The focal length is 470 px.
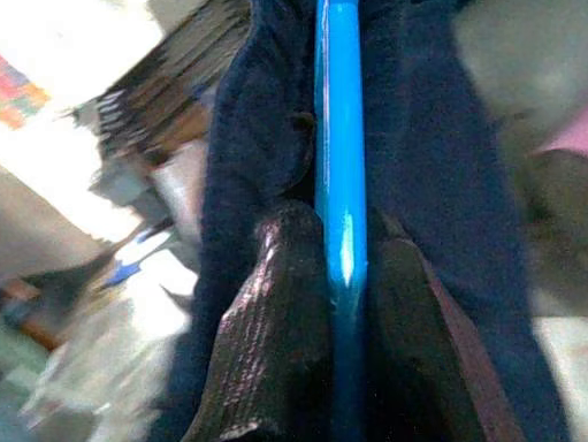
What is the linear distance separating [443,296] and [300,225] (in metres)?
0.026

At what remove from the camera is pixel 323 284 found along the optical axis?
0.226ft

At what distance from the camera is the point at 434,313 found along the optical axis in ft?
0.208

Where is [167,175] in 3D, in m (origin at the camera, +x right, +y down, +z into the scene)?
(-0.218, -0.078, 0.804)

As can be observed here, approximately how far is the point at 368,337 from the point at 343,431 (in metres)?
0.014

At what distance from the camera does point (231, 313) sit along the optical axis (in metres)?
0.067

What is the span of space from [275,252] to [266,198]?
0.136 ft

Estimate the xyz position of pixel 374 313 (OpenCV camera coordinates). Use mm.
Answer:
(11, 13, 66)

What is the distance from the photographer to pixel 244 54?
0.389 ft

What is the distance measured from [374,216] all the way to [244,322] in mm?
33

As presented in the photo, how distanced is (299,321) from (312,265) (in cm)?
1.1

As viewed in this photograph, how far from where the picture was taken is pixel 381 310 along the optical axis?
64 millimetres

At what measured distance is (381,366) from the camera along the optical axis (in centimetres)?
6.3

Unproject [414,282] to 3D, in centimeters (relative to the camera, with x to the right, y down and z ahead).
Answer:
(1.7, 0.9, 6.7)

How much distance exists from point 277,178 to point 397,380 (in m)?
0.064

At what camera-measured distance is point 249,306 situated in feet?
0.214

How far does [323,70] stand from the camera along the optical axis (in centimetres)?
10.1

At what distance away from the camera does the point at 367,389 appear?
69mm
